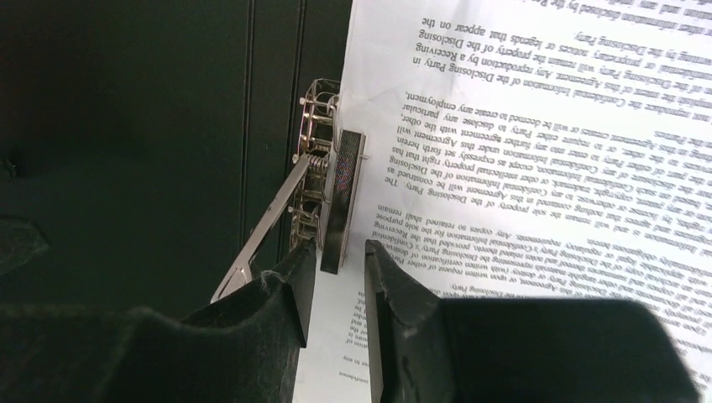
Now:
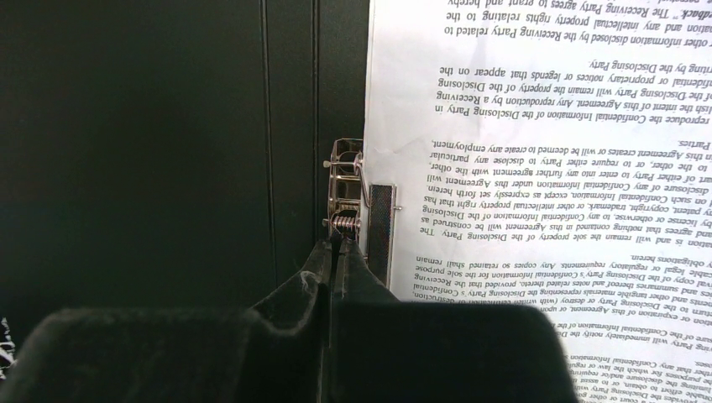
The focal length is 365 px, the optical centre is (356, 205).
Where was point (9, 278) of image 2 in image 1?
out of view
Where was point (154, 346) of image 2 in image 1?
on the gripper
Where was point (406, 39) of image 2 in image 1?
out of view
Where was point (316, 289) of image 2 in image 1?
on the gripper
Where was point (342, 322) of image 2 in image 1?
on the gripper
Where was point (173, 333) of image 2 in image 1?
on the gripper
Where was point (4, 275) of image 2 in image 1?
out of view
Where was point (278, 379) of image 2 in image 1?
on the gripper
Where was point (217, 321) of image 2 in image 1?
on the gripper
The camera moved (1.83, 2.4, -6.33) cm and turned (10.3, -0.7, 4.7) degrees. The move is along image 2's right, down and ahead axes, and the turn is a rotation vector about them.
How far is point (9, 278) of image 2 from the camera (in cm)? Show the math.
Same point in image 1: out of view, so can't triangulate
Depth ≈ 19.1 cm
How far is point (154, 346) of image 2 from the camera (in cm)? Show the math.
Same point in image 1: it moves with the camera, so can't triangulate
Depth ≈ 3.1 cm
